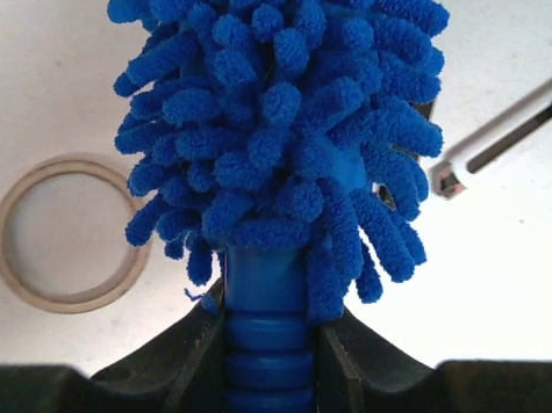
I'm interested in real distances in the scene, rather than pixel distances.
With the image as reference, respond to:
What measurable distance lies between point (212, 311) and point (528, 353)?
0.979ft

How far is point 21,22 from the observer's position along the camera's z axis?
0.952 feet

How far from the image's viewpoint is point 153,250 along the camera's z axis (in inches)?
11.34

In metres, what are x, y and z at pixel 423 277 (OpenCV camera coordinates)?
(0.103, 0.050, 0.315)

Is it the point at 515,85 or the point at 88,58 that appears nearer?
the point at 88,58

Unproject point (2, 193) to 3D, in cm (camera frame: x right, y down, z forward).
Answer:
(-16.7, -0.8, 27.7)

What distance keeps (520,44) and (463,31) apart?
4.7 centimetres

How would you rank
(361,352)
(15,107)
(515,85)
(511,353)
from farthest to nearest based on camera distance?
1. (515,85)
2. (511,353)
3. (15,107)
4. (361,352)

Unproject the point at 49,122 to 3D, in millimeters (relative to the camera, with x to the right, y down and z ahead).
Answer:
(-141, -52, 286)

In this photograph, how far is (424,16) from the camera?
0.378 feet

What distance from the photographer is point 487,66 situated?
340 millimetres

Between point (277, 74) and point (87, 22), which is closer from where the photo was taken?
point (277, 74)

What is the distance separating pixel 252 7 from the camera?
11.0 centimetres

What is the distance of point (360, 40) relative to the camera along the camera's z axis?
0.352 ft

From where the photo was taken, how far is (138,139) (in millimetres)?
119

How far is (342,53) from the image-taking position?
109 millimetres

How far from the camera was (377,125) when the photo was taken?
0.110 m

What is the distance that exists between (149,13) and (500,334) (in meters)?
0.311

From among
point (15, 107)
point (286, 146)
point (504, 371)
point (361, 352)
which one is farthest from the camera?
point (15, 107)

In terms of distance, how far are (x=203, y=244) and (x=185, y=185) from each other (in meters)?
0.018

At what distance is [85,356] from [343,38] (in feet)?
0.821

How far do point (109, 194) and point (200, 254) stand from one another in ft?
0.603

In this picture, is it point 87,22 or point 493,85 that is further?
point 493,85
